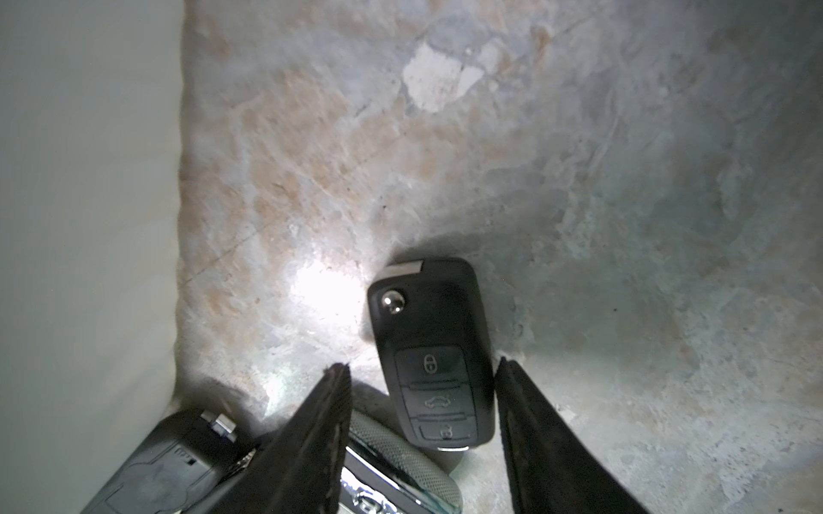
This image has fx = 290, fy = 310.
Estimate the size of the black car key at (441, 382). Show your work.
Physical size ≈ 6.3 cm
Edges: (416, 261), (455, 450)
Apparent size = √((455 - 416)² + (450 - 261)²) = 193 px
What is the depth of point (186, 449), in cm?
10.8
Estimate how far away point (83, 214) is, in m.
0.08
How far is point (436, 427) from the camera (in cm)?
9.7
